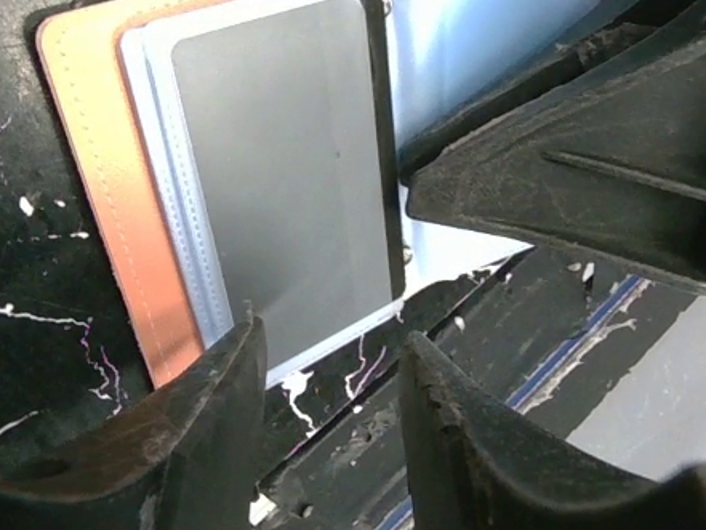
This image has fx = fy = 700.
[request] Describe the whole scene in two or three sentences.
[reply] A flat, wallet-like item with an orange stitched panel, pale blue layers and a grey window-like panel lies on a worn black surface marked with white cracks and scuffs. Two dark gripper fingers reach in from the bottom edge, and another large dark piece comes in from the right. A blue stripe and a light grey area are visible at the lower right.
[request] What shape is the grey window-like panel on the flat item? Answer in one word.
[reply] Rectangular
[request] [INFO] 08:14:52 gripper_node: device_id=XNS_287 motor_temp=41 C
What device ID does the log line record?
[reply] XNS_287
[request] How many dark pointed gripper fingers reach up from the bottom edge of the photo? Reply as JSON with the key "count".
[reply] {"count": 2}
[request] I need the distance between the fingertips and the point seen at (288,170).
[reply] 40 mm
